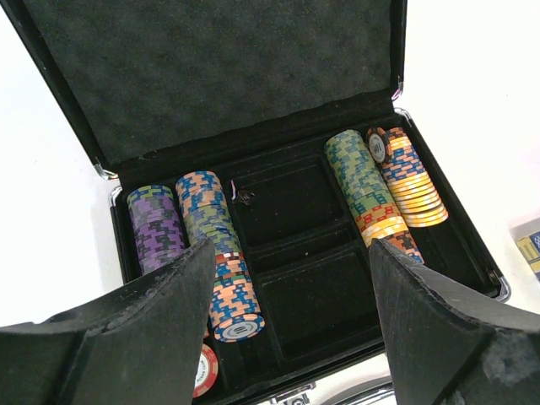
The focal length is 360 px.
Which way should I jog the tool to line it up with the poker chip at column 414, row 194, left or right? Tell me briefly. For the poker chip at column 414, row 194, it's right.
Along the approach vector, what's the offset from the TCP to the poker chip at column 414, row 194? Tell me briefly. Around 133 mm forward.
